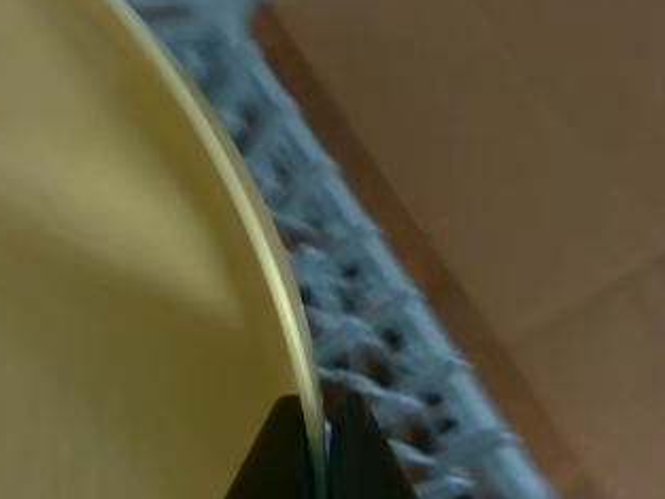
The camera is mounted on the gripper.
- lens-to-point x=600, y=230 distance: 498 millimeters
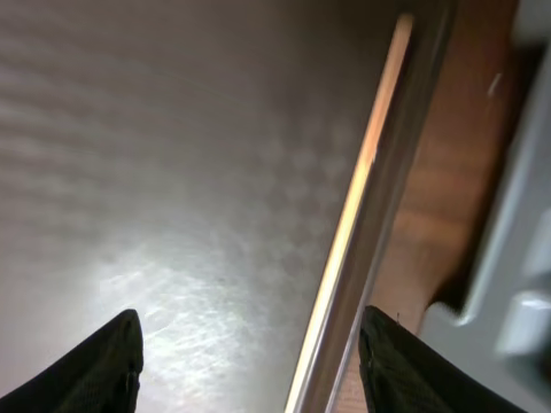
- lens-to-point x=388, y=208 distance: 211 millimeters
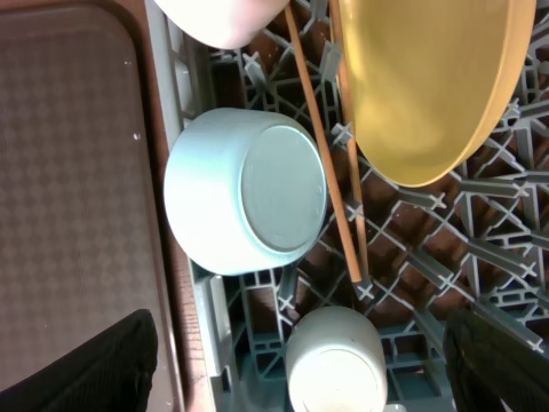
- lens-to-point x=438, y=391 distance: 287 millimeters
